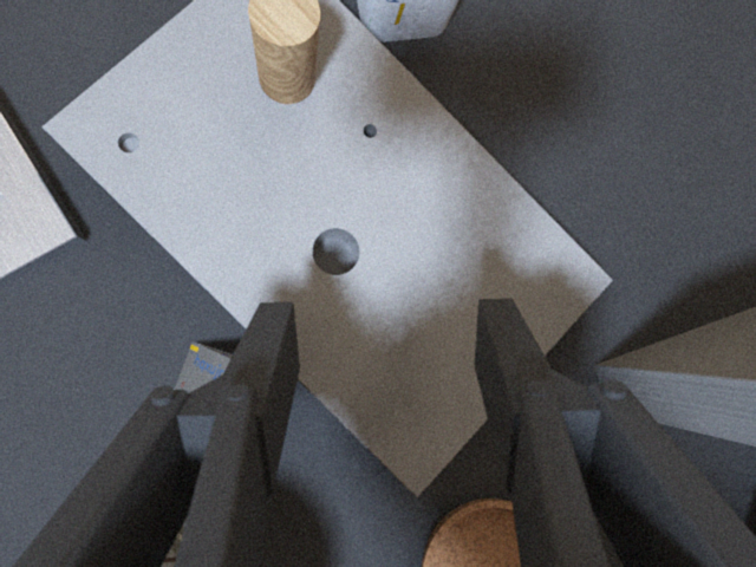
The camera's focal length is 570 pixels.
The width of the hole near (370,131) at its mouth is 6mm.
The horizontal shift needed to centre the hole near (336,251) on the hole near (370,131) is 49mm.
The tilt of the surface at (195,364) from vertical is 37 deg.
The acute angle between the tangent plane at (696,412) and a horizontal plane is 90 deg.
